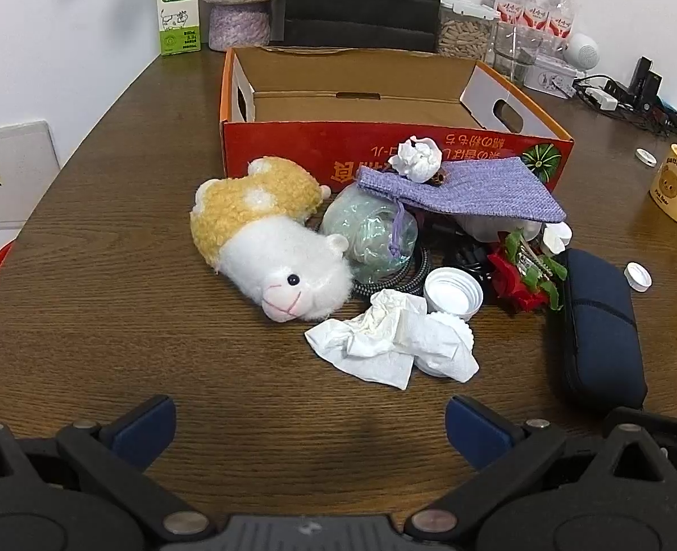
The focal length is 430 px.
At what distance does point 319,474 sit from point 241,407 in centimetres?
5.7

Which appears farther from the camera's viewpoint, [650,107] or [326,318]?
[650,107]

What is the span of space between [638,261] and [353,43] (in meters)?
0.548

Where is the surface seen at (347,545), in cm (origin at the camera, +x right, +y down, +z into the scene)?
(0.2, 3.9, 5.2)

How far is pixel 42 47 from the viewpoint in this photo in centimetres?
65.8

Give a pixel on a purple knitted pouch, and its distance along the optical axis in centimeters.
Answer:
(463,189), 28.5 centimeters

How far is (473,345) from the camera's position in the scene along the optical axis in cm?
26.7

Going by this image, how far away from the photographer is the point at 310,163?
0.334 m

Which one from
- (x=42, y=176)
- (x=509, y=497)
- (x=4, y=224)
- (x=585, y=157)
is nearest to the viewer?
(x=509, y=497)

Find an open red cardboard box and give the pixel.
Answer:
[389,148]

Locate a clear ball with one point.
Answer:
[369,232]

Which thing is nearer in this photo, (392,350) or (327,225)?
(392,350)

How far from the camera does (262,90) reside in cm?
49.7

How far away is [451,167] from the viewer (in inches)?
12.76

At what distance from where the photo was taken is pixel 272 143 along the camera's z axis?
315mm

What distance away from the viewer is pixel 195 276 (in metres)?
0.286

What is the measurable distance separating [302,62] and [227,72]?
5.45 inches

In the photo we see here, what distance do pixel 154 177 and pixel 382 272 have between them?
0.784 ft

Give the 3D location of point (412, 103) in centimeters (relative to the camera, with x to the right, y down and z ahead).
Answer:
(10.1, -22.9, 52.9)

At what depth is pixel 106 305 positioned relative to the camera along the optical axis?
0.260 metres

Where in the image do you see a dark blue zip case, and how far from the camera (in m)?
(594, 334), 0.245 m

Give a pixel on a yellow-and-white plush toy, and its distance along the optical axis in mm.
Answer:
(267, 243), 244 mm
